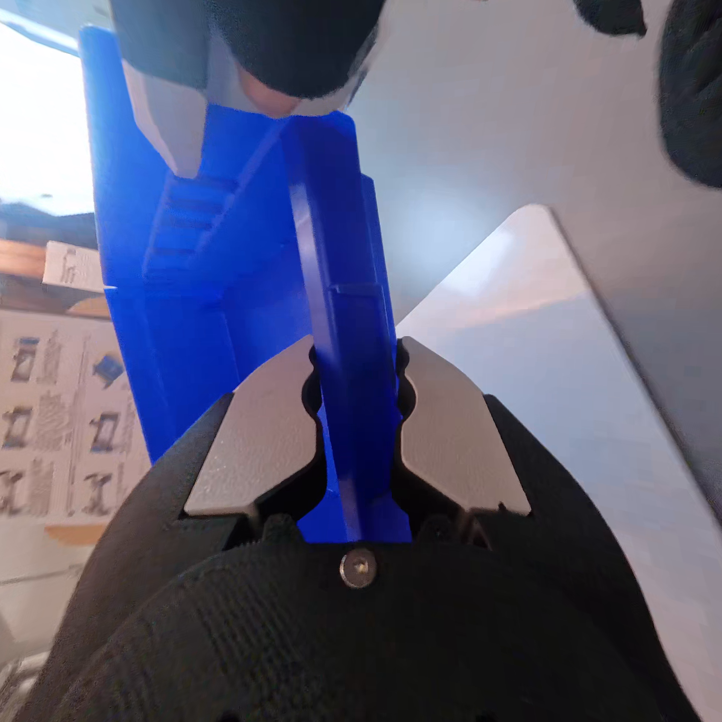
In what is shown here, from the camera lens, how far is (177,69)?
66mm

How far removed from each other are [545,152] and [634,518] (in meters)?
0.221

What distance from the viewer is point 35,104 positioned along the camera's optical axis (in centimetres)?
40.2

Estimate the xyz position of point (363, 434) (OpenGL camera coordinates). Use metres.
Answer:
(0.001, -0.027, -0.112)

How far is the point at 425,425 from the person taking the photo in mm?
83

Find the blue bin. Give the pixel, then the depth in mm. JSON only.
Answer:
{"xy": [187, 304], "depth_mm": 312}

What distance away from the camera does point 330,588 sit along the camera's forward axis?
47 millimetres

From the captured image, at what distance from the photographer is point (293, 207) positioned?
108mm

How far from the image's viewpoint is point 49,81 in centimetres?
40.7

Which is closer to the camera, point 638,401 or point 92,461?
point 638,401

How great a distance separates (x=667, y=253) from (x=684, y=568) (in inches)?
5.52

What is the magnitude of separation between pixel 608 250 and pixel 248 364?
289 millimetres

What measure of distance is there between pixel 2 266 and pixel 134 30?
9.900 feet

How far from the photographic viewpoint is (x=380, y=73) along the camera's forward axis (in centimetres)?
43.1

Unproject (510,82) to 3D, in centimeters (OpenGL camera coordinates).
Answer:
(11.4, 21.2, -23.1)

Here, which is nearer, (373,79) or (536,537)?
(536,537)

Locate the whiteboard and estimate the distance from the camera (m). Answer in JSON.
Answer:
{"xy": [547, 371], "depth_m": 0.187}

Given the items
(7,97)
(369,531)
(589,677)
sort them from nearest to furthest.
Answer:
(589,677) → (369,531) → (7,97)

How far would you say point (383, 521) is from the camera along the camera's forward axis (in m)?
0.120
